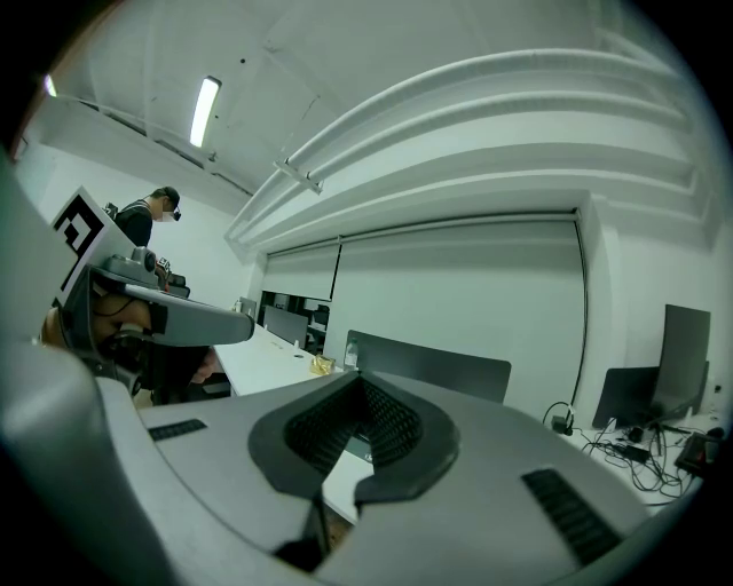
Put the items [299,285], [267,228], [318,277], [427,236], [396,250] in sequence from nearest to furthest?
[427,236] → [396,250] → [318,277] → [299,285] → [267,228]

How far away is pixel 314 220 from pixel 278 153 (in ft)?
5.828

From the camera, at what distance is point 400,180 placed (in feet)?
3.514

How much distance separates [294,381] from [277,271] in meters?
2.056

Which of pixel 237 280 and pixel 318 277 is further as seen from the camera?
pixel 237 280

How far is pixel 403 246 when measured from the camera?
48.62 inches

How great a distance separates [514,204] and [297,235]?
6.455 ft

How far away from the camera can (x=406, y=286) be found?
115.8cm

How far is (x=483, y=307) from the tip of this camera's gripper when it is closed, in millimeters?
987

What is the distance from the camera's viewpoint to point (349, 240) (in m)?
1.579

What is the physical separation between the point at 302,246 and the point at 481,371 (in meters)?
2.105

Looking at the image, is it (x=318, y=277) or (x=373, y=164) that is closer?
(x=373, y=164)

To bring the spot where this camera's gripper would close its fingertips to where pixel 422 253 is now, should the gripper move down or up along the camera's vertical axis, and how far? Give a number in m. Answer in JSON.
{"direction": "up", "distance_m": 0.303}

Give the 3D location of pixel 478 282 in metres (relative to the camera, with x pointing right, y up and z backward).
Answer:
(0.641, 0.045, -0.884)

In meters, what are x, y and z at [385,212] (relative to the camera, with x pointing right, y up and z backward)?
(0.135, 0.544, -1.141)

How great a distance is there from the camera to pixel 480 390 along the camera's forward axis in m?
0.556

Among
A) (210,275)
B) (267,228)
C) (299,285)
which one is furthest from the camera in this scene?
(210,275)

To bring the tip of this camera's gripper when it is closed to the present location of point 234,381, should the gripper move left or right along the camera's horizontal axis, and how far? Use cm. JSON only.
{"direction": "left", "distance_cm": 51.9}

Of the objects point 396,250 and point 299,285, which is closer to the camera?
point 396,250

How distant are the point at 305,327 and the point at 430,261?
101.5cm

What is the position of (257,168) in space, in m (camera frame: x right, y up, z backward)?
(-2.053, 2.289, -2.537)

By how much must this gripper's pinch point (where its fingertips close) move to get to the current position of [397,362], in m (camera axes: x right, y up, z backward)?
(0.162, -0.299, -0.687)

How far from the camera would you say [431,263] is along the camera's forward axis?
42.61 inches

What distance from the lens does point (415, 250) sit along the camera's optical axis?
1.172 m

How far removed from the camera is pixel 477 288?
0.881 m

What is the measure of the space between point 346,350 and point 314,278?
1103 mm

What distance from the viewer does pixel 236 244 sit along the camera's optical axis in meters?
2.839
